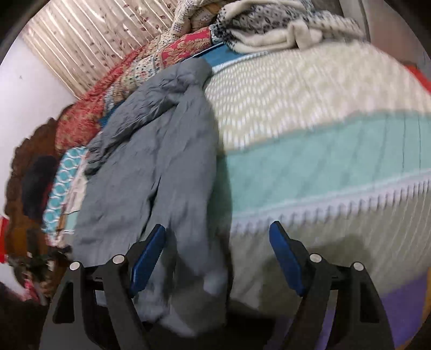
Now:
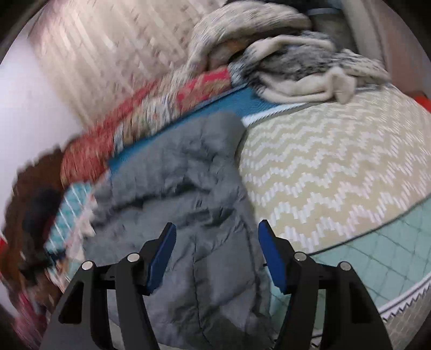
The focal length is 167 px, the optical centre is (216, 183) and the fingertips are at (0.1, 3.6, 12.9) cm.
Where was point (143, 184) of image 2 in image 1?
[131, 118]
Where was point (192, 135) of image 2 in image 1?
[169, 76]
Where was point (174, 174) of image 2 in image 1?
[157, 104]
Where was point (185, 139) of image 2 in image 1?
[164, 79]
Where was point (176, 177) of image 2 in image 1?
[159, 104]
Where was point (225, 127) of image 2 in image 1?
[195, 66]
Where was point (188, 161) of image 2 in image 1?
[168, 94]
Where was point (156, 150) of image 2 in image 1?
[140, 92]
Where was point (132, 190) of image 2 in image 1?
[121, 127]
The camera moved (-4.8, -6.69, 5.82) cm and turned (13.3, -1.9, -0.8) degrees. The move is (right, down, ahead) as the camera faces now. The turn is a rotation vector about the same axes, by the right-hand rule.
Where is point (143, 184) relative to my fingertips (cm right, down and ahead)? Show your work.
Same point in image 1: (131, 118)
Lens distortion: too large to triangulate
Depth ≈ 29.6 cm
Right of the camera ≈ -14.1 cm
Down from the camera ≈ 0.1 cm
Offset = (right, down, depth) − fingertips = (-14.1, 0.1, 29.6) − (0.1, 3.6, 12.9) = (-14.2, -3.5, 16.7) cm
Would closing now pinch that exact spot? no
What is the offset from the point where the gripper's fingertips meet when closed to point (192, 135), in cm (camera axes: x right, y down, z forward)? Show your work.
Same point in image 1: (169, 76)
Lens distortion: too large to triangulate
Depth ≈ 28.4 cm
Right of the camera ≈ -4.3 cm
Down from the camera ≈ -8.5 cm
Offset = (right, down, depth) − fingertips = (-4.3, -8.5, 28.4) − (0.1, 3.6, 12.9) = (-4.4, -12.1, 15.5) cm
Would closing now pinch that exact spot? no
